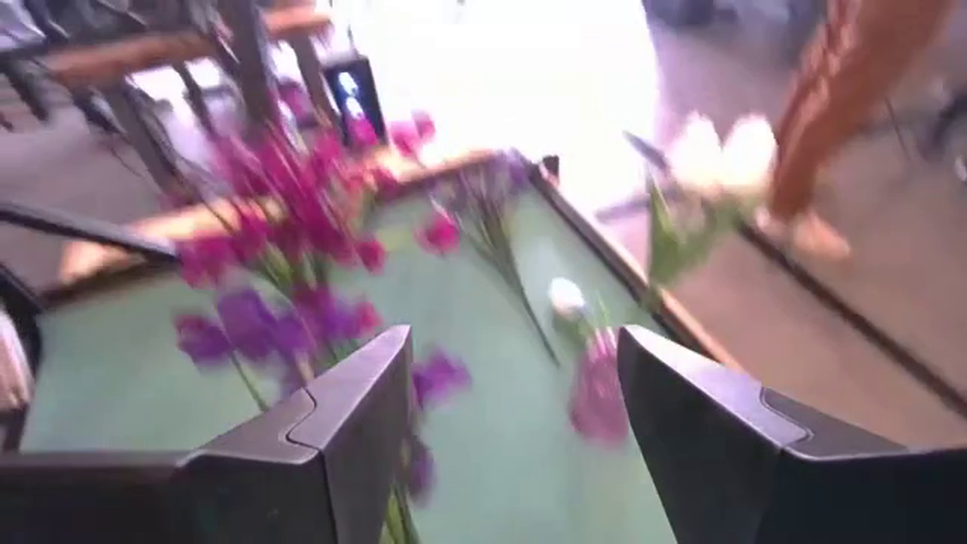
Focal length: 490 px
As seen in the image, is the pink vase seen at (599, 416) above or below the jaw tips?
Below
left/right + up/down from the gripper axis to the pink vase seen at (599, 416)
Right: 10.4cm / down: 25.0cm
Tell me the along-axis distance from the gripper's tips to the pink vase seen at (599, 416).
30.3cm
